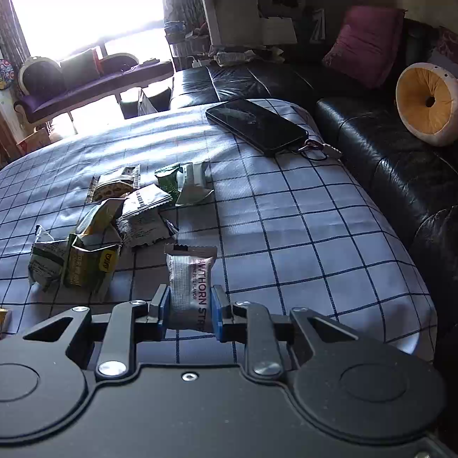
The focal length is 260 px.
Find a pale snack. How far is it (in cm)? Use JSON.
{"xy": [189, 264], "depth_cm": 13.1}
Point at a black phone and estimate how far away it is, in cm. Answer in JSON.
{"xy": [261, 128], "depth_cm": 33.6}
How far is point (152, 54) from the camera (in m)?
2.408
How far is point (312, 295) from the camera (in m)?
0.186
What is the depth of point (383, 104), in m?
0.876
